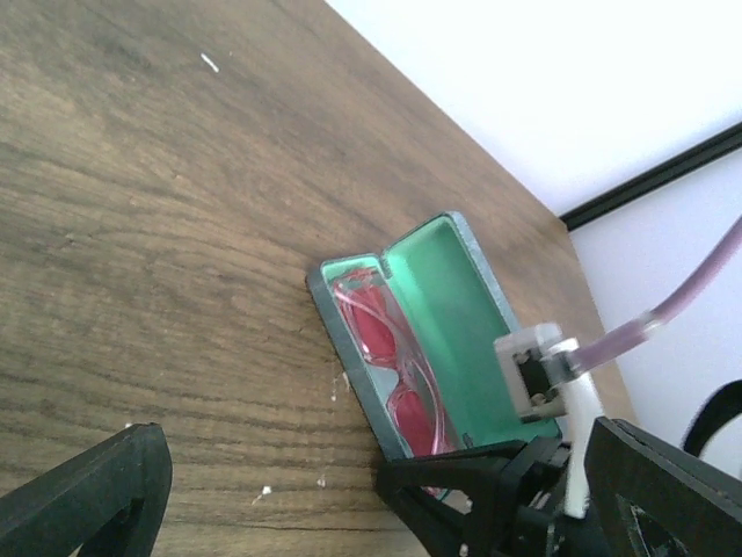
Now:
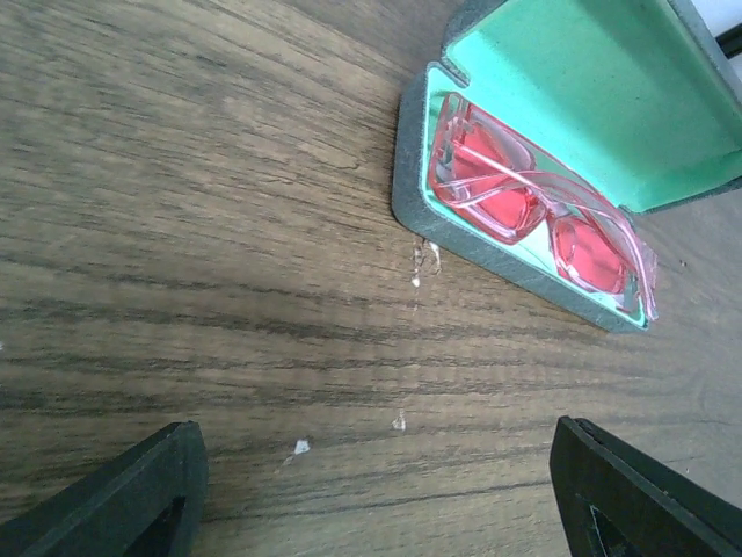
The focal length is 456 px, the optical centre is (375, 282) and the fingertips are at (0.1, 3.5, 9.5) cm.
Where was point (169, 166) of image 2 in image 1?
[204, 336]
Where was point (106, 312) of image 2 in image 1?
[175, 412]
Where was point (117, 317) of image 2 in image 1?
[180, 415]
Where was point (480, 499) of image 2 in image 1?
[371, 535]
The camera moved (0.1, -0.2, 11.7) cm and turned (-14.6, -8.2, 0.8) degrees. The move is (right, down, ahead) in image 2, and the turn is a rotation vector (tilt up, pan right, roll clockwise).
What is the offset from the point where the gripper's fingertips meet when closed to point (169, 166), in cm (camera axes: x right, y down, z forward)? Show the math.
In image 1: (204, 336)
Lens distortion: small
Corrected for the turn = (204, 336) rotated by (14.6, 8.2, -0.8) degrees = (275, 221)
Shift in x = 275 - 169 = 106 px
Pixels from centre = 275 - 375 = -100 px
Depth = (focal length * move right - pixels from centre * move ahead) / shift = (456 * 0.1 - (-100) * 11.7) / 106 = (45.6 - (-1170)) / 106 = 1215.6 / 106 = 11.5 cm
Right of the camera = (x - centre x) * depth / focal length = (169 - 375) * 11.5 / 456 = -5.2 cm
Down from the camera = (y - centre y) * depth / focal length = (166 - 282) * 11.5 / 456 = -2.9 cm
From the fingertips = (right, down, depth) - fingertips = (-5.2, -2.9, 11.5) - (0.1, 3.5, 9.5) = (-5.3, -6.4, 2.0) cm
Between the fingers? no
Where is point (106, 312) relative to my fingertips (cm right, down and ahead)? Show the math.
In image 1: (175, 412)
Lens distortion: small
Corrected for the turn = (175, 412) rotated by (14.6, 8.2, -0.8) degrees = (256, 291)
Shift in x = 256 - 106 = 150 px
Pixels from centre = 256 - 375 = -119 px
Depth = (focal length * move right - pixels from centre * move ahead) / shift = (456 * 0.1 - (-119) * 11.7) / 150 = (45.6 - (-1392.3)) / 150 = 1437.9 / 150 = 9.6 cm
Right of the camera = (x - centre x) * depth / focal length = (106 - 375) * 9.6 / 456 = -5.7 cm
Down from the camera = (y - centre y) * depth / focal length = (312 - 282) * 9.6 / 456 = 0.6 cm
From the fingertips = (right, down, depth) - fingertips = (-5.7, 0.6, 9.6) - (0.1, 3.5, 9.5) = (-5.8, -2.9, 0.1) cm
Between the fingers? no
